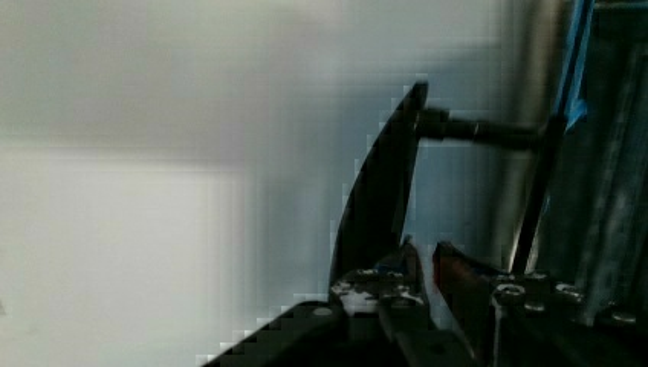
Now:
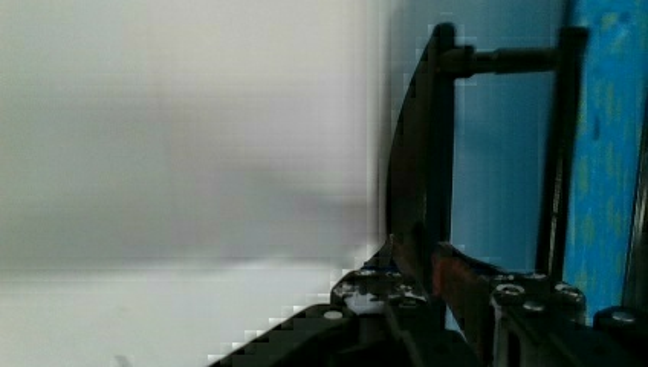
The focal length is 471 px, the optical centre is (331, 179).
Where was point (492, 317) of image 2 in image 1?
on the gripper
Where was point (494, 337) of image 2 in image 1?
on the gripper
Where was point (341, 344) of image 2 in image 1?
on the gripper
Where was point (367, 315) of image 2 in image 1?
on the gripper
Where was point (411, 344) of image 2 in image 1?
on the gripper
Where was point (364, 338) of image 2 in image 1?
on the gripper
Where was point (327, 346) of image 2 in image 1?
on the gripper
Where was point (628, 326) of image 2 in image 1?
on the gripper
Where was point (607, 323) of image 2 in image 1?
on the gripper
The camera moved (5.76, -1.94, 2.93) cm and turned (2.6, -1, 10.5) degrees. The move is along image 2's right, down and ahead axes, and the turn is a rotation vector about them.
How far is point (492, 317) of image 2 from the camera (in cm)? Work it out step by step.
Match in image 1: it moves with the camera, so can't triangulate
Depth ≈ 12.3 cm
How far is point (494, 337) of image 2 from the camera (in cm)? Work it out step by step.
Match in image 1: it moves with the camera, so can't triangulate
Depth ≈ 12.2 cm
